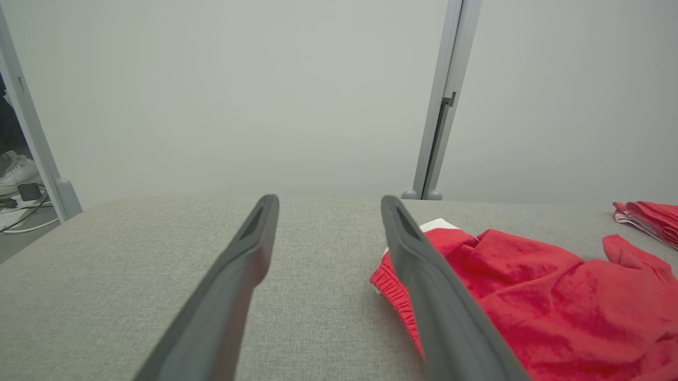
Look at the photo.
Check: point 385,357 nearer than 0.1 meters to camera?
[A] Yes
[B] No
B
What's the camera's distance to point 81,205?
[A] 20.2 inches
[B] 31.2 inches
B
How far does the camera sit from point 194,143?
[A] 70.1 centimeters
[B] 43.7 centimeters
A
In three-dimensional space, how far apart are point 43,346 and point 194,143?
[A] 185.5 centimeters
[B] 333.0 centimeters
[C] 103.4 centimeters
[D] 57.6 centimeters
D
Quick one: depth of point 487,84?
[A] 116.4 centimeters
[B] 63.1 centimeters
B
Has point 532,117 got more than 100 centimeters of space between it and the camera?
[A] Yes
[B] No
B
